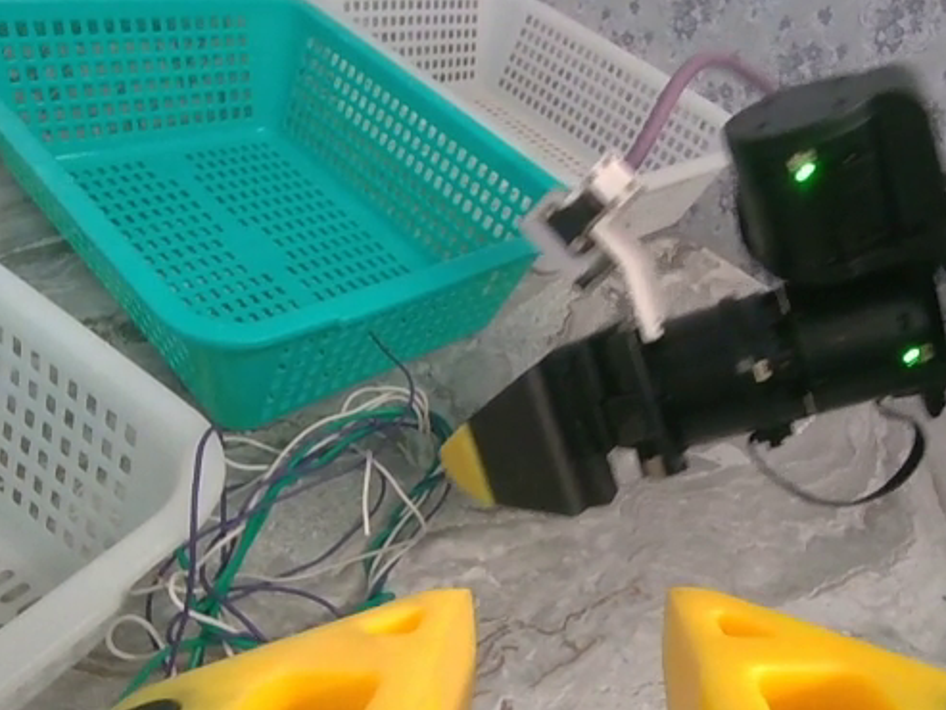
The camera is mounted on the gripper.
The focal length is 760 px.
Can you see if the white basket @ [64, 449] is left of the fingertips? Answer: yes
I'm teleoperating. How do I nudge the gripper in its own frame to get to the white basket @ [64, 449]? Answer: left: 19.8 cm, then down: 9.1 cm, then forward: 17.6 cm
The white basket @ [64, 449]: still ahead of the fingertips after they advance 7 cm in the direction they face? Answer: yes
